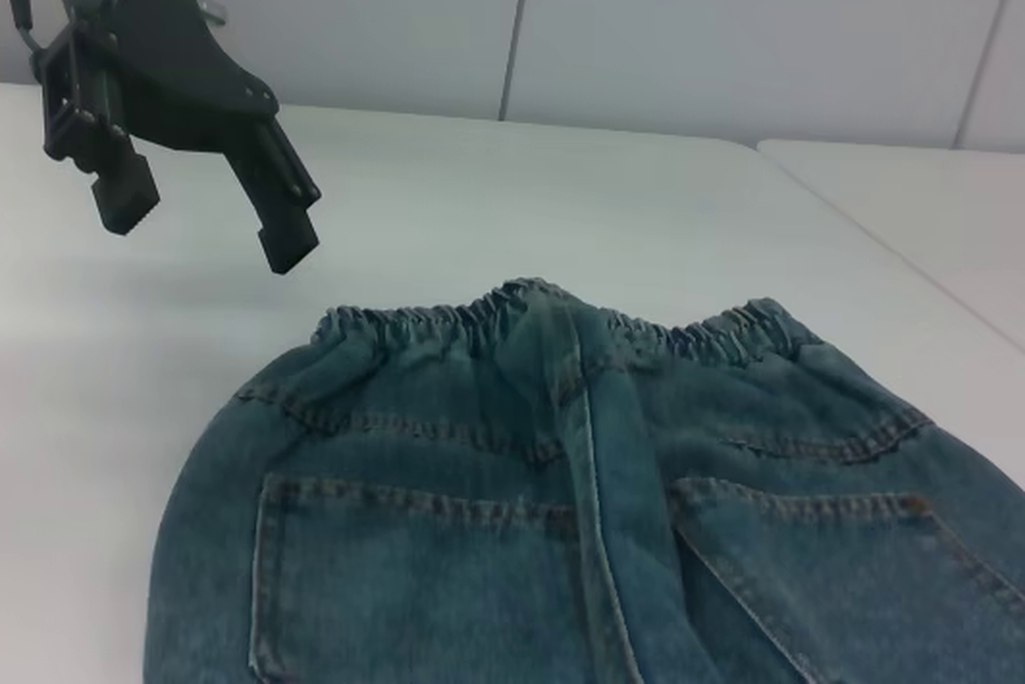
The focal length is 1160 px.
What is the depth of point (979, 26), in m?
0.93
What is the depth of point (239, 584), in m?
0.35
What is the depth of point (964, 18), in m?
0.93
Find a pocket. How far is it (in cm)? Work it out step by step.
Position in the image: (384, 582)
Edge pixels: (255, 579), (578, 579)
Apparent size = 578 - 255 = 323 px
Physical size ~ 10.5 cm
Distance from the camera = focal length * physical size / apparent size = 1160 * 10.5 / 323 = 37.7 cm
